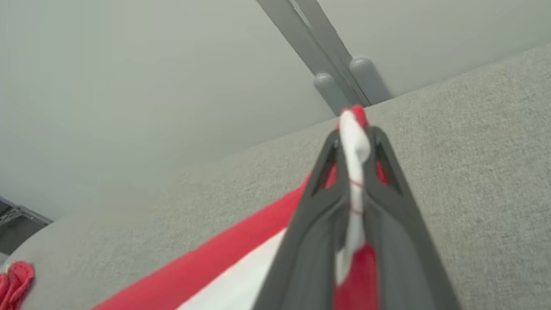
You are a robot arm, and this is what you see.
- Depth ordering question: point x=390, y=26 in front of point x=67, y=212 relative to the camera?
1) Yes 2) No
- 1
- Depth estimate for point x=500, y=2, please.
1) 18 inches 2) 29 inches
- 1
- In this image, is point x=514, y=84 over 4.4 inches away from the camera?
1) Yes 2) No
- 1
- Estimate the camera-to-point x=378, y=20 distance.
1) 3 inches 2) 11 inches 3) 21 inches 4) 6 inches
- 3
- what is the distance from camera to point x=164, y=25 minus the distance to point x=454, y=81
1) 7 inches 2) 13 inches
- 2
